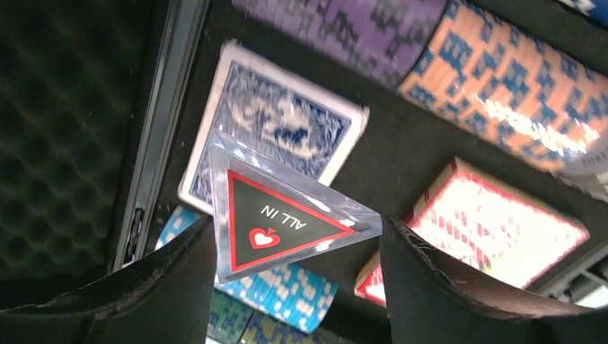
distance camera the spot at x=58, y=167 Approximately 20.7 cm.
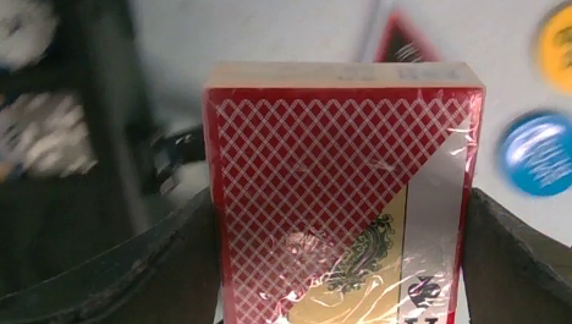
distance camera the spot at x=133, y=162 Approximately 27.1 cm.
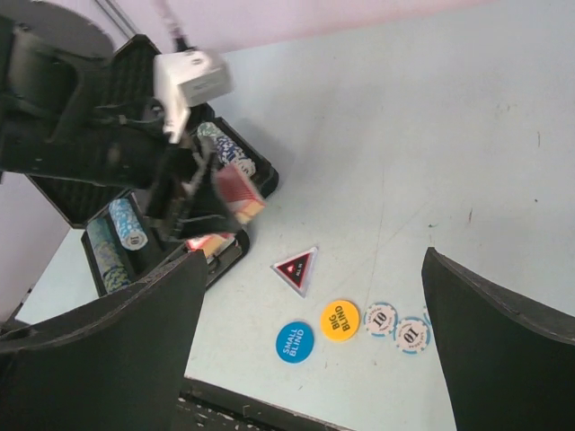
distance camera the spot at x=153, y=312 Approximately 10.3 cm.
